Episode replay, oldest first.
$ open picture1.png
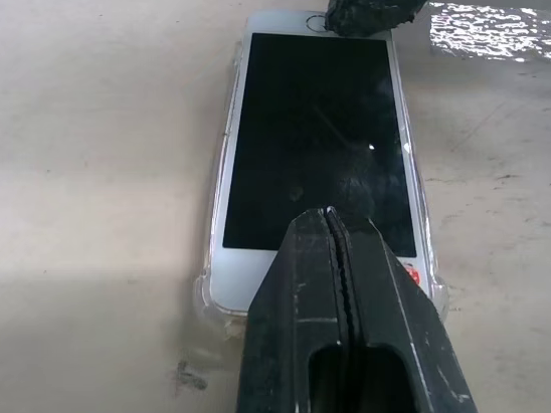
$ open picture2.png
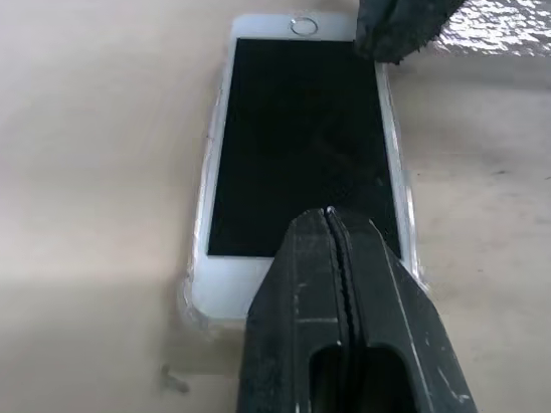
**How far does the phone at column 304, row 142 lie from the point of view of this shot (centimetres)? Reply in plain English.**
Along the camera's viewing axis, the phone at column 304, row 142 is 12.1 cm out.

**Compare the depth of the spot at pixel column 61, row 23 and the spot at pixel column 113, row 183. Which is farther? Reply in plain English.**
Measured from the camera, the farther of the spot at pixel column 61, row 23 and the spot at pixel column 113, row 183 is the spot at pixel column 61, row 23.

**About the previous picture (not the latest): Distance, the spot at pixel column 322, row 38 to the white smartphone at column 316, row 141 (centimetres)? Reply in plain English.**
The straight-line distance between the spot at pixel column 322, row 38 and the white smartphone at column 316, row 141 is 5.1 cm.

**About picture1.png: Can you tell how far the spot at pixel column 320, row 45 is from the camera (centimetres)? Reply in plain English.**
The camera's distance to the spot at pixel column 320, row 45 comes out to 14.7 cm.

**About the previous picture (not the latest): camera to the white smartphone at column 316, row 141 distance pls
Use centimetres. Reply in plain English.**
Relative to the camera, the white smartphone at column 316, row 141 sits at a depth of 12.3 cm.

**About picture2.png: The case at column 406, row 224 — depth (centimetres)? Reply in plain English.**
The z-distance from the camera to the case at column 406, row 224 is 10.8 cm.

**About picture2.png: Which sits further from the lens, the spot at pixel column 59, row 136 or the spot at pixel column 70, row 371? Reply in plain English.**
Seen from the camera, of the spot at pixel column 70, row 371 and the spot at pixel column 59, row 136 the further one is the spot at pixel column 59, row 136.

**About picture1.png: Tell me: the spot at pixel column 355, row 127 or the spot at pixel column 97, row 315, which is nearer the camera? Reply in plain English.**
Measured from the camera, the closer of the spot at pixel column 355, row 127 and the spot at pixel column 97, row 315 is the spot at pixel column 97, row 315.

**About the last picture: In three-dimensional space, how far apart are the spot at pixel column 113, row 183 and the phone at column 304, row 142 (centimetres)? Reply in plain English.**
The actual distance between the spot at pixel column 113, row 183 and the phone at column 304, row 142 is close to 6.2 cm.

